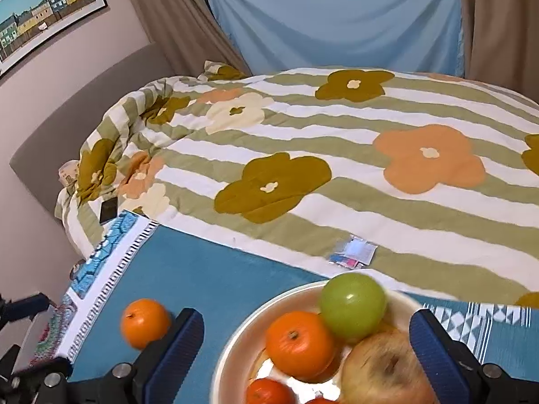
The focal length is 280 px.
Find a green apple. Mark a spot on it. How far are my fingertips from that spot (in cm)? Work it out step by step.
Where the fingertips would meet: at (307, 314), depth ≈ 12.9 cm
Green apple: at (352, 303), depth ≈ 18.7 cm
Forward = object depth - fingertip depth = 18.7 - 12.9 = 5.8 cm
Right of the fingertips ≈ 3.2 cm
Down from the fingertips ≈ 0.9 cm
Total distance = √(forward² + right² + down²) = √(5.8² + 3.2² + 0.9²) = 6.7 cm
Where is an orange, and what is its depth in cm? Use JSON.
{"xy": [300, 345], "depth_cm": 19.3}
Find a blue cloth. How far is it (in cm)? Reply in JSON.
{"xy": [385, 8], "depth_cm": 88.8}
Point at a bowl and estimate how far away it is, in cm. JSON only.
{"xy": [232, 374], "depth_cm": 21.2}
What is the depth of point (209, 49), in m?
1.310
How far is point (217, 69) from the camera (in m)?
1.363
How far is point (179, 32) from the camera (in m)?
1.186
